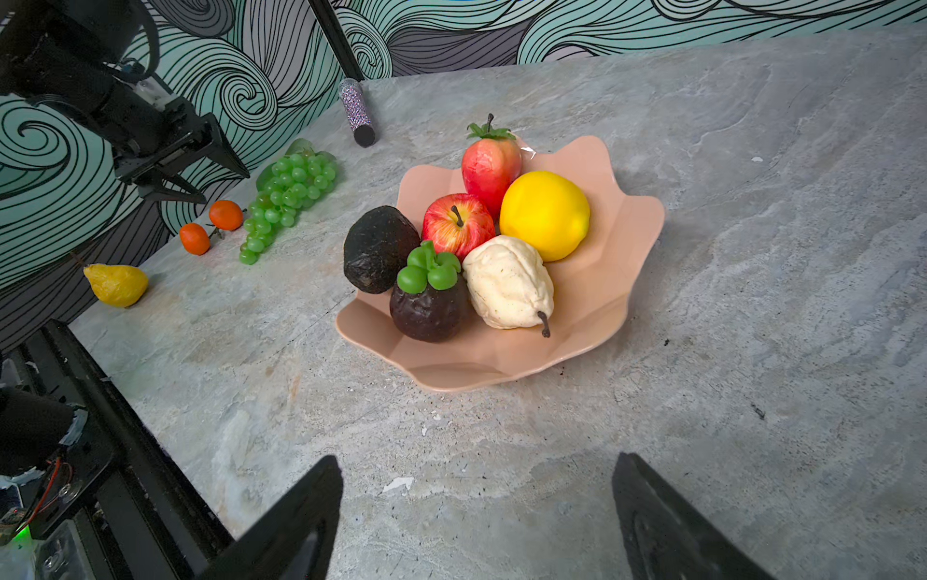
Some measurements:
Tell me the sideways distance I'd have to cover to line up with the fruit bowl at pixel (484,357). (in inches)
Answer: 0.3 to the right
How far to go forward till I'm level with the lemon at pixel (545,206) in inches? Leave out the unit.
Answer: 7.2
If I wanted my jaws lined up with the lemon at pixel (545,206), how far would I slide sideways in inches?
Answer: 2.2 to the right
which direction should the robot hand go, and how much, to face the red apple at pixel (458,226) straight on
(in inches)
Answer: 0.4 to the left, 0.4 up
